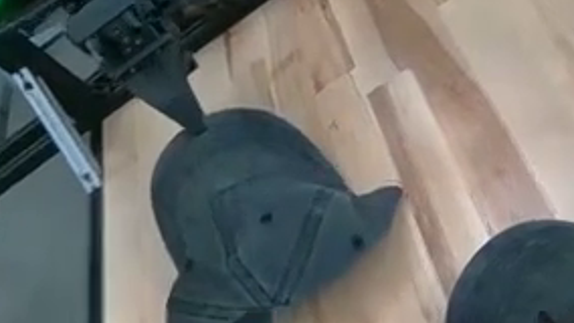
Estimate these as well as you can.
Compare point (336, 81) with point (522, 301): which one is closer to the camera?
Point (522, 301).

From the camera's point of view, how much farther is point (33, 313) than point (469, 45)?
176.7 cm.

Quick one: depth of point (391, 249)?
47.2 cm.

